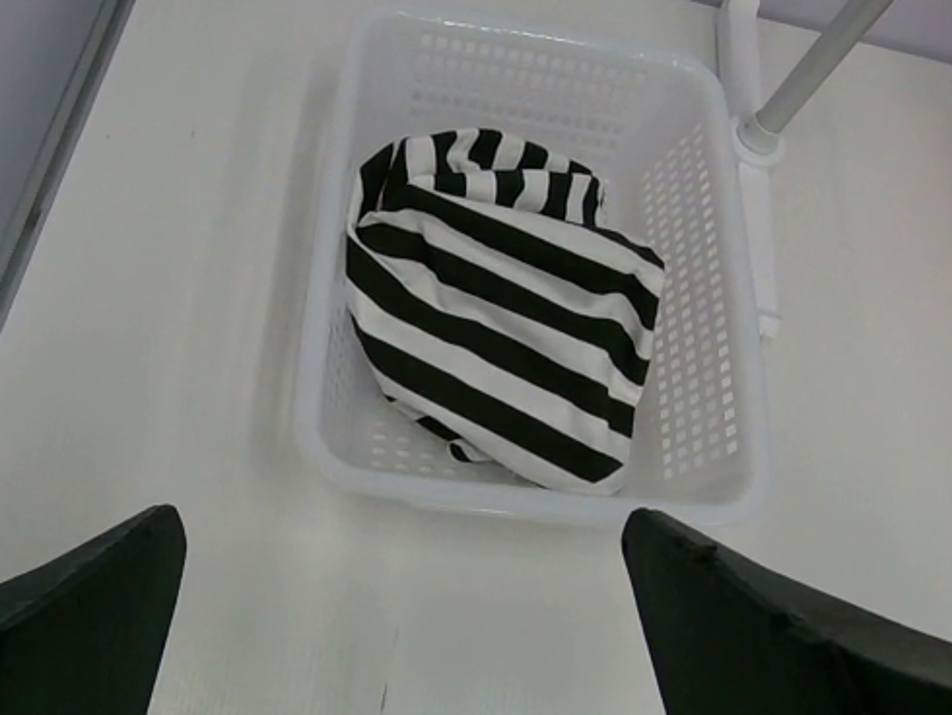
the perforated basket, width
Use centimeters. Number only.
26.4
